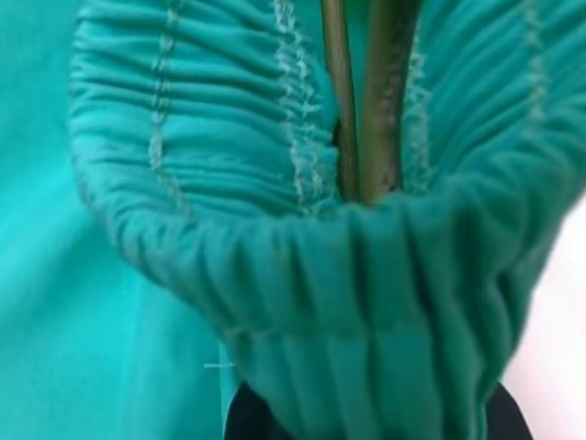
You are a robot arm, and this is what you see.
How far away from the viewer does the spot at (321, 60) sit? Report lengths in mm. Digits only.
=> 89
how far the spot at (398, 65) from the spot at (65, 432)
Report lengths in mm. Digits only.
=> 84
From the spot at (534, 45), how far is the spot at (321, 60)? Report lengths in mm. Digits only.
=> 33
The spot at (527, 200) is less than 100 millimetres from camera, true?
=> Yes
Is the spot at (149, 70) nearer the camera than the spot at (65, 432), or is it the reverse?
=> spot at (149, 70)
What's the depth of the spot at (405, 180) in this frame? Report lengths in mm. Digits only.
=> 81
